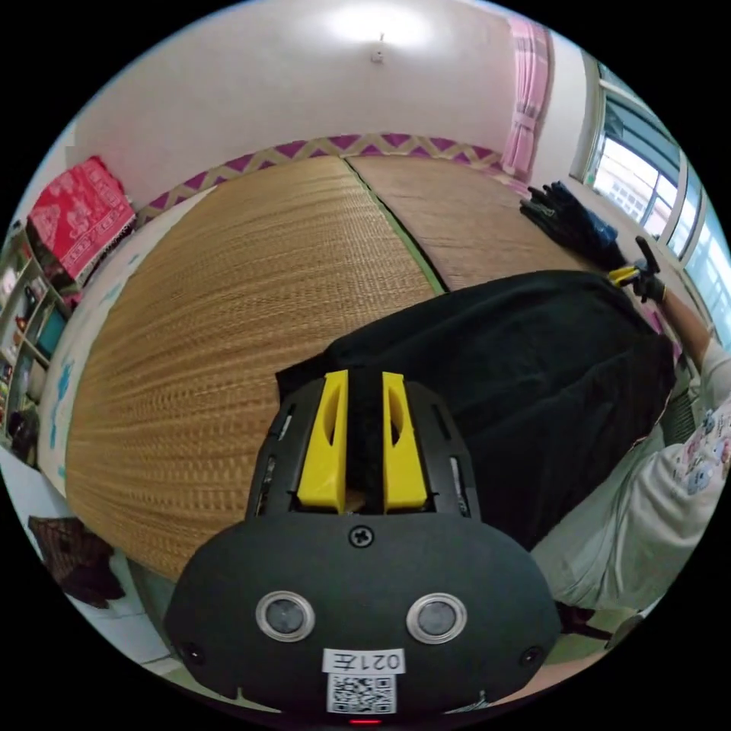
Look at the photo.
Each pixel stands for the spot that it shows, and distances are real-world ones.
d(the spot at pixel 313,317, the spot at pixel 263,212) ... 506 mm.
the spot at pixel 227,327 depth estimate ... 265 mm.
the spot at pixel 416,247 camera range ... 355 mm.
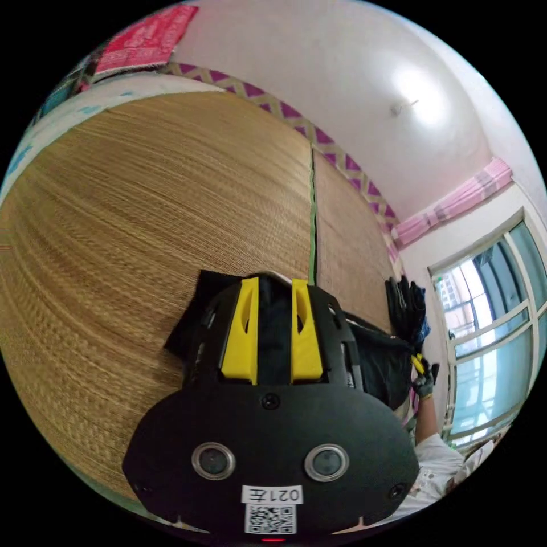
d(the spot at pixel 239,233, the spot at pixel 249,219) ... 48 mm.
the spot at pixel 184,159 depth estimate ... 267 mm.
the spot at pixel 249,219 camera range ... 313 mm.
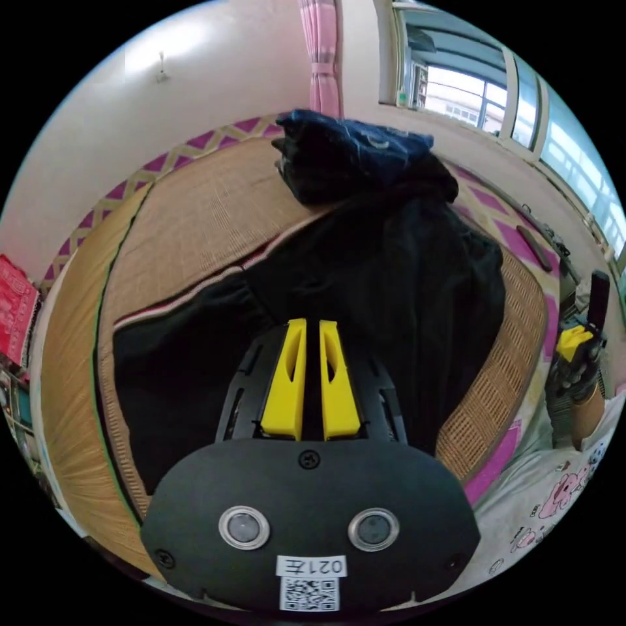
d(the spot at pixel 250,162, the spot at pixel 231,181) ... 207 mm.
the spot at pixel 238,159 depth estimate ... 592 mm.
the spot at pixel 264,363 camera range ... 87 mm.
